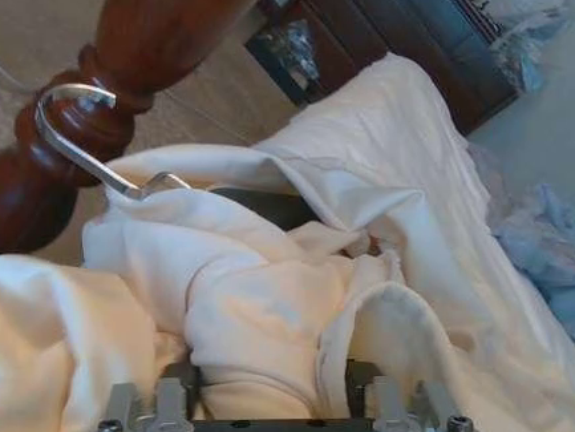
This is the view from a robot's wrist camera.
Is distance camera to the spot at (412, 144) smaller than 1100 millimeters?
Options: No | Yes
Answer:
Yes
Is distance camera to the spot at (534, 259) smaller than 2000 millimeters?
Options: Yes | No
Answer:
Yes
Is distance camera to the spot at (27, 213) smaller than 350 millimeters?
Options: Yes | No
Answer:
No
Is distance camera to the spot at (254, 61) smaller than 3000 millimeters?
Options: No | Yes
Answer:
Yes
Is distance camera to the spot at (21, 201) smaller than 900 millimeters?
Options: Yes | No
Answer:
Yes
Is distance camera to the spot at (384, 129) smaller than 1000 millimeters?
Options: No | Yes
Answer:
Yes
